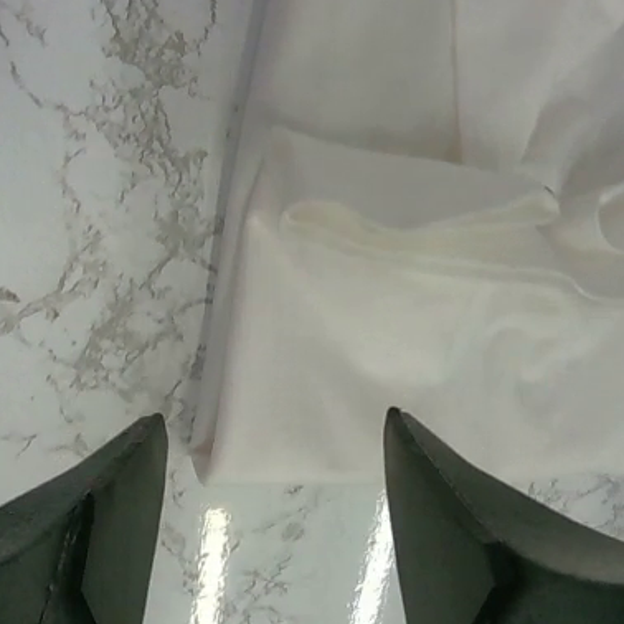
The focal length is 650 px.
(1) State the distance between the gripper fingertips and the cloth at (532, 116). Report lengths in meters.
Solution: Roughly 0.218m.
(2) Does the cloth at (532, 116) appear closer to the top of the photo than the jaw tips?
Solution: Yes.
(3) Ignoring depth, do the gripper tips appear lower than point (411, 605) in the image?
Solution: No.
